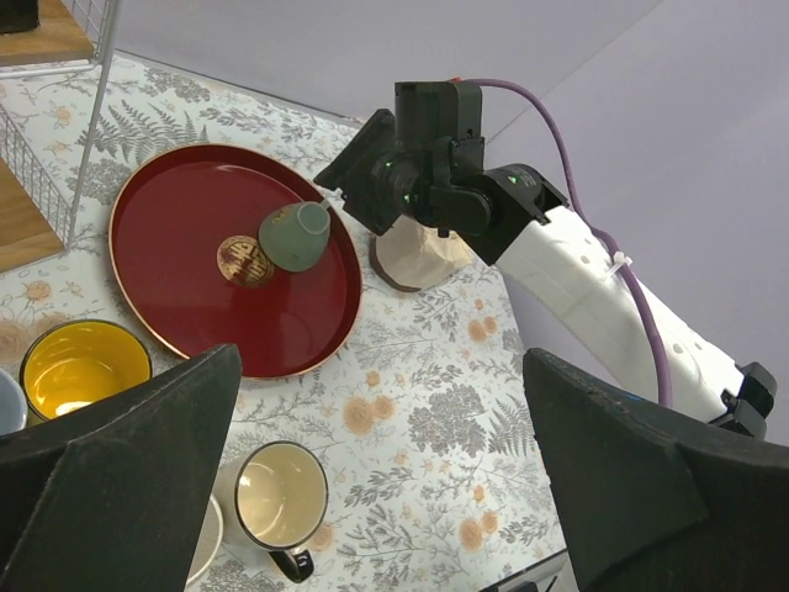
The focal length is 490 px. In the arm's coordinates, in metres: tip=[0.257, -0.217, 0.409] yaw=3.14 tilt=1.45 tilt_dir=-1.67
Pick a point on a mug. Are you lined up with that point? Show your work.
Mug: pixel (273, 492)
Where the gripper would land, going straight down: (109, 502)
Gap right in the picture ≈ 0.135 m
Gap up in the picture ≈ 0.019 m
Picture right, in the arm's axes = (cos(yaw), sin(yaw)) = (cos(3.14), sin(3.14)) = (-1.000, 0.002)
Picture up, in the arm's axes = (-sin(yaw), cos(yaw)) = (-0.002, -1.000)
Move = gap right · picture right + gap up · picture up = 0.135 · (-1.000, 0.002) + 0.019 · (-0.002, -1.000) = (-0.135, -0.019) m
Goal = tip + move = (0.257, -0.217) + (-0.135, -0.019) = (0.122, -0.236) m
Length of the move = √((-0.135)² + (-0.019)²) = 0.136 m
Lined up (within 0.02 m)? 0.136 ≥ 0.02, so no
